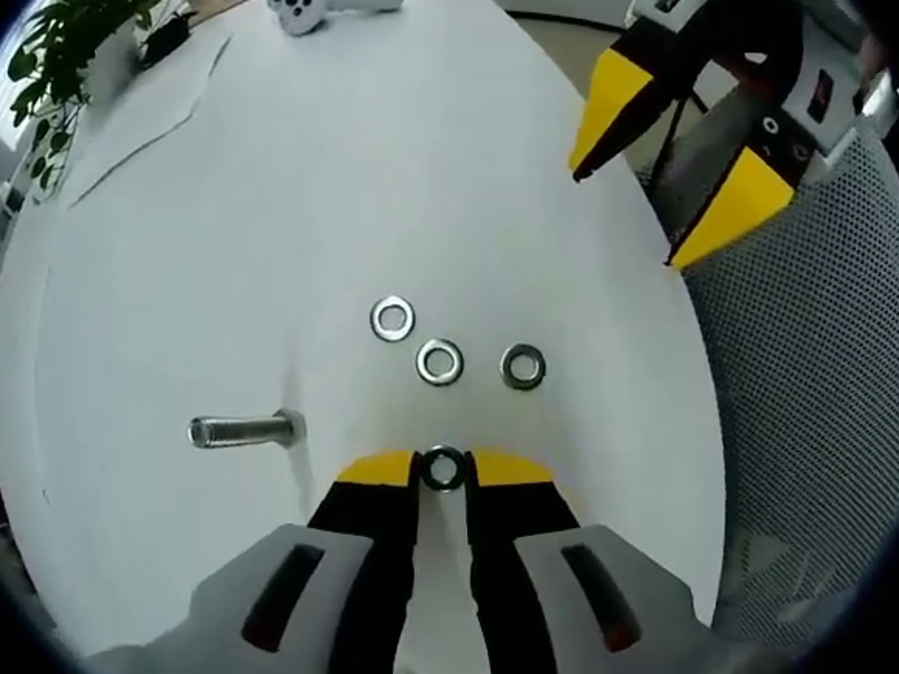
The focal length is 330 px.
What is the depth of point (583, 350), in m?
0.134
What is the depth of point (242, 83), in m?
0.212
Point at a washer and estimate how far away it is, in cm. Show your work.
Location: (440, 379)
Opposite edges: (416, 362), (463, 362)
Size in pixels = 463 - 416 = 47 px
Physical size ~ 1.9 cm
Depth = focal length * physical size / size in pixels = 330 * 1.9 / 47 = 13.3 cm
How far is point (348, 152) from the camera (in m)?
0.172
